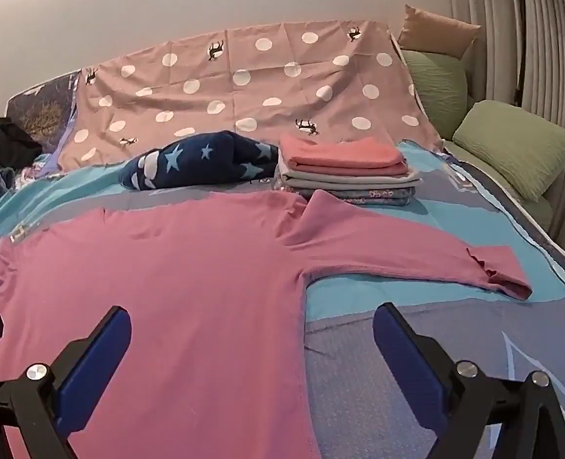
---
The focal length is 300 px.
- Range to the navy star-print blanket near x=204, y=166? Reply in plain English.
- I'd estimate 50.3 cm.
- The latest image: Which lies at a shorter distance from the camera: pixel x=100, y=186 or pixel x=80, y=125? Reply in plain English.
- Looks like pixel x=100, y=186.
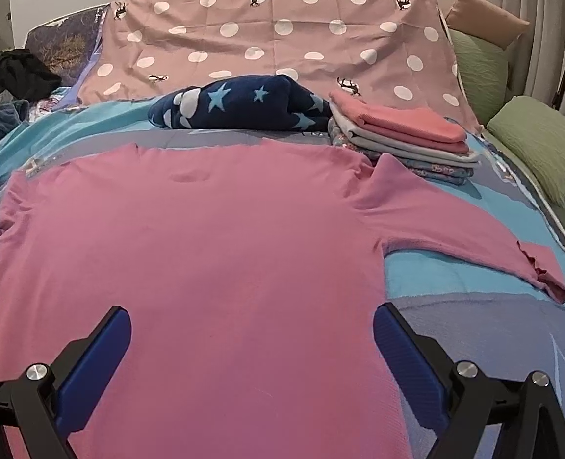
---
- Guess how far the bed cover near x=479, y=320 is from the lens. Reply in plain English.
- The camera is 20.8 cm from the bed cover near x=479, y=320.
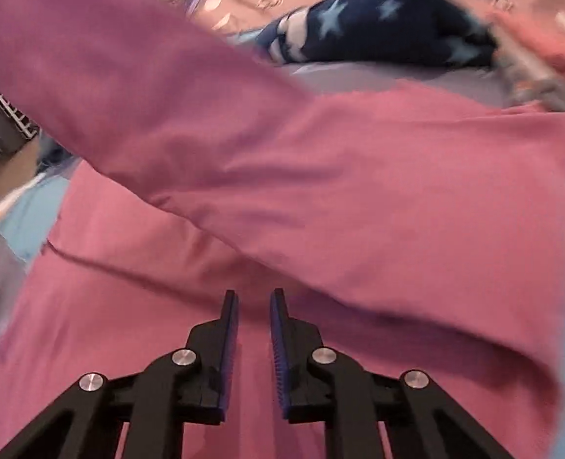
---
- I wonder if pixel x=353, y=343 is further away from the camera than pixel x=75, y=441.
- yes
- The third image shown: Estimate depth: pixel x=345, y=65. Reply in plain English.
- Around 27.9 cm.
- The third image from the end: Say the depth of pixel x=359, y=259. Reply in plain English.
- It's roughly 32.2 cm from the lens.
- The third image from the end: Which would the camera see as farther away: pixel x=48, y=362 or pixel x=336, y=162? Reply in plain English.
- My answer is pixel x=336, y=162.
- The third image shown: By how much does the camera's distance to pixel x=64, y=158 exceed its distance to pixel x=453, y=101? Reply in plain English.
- Something like 53.4 cm.
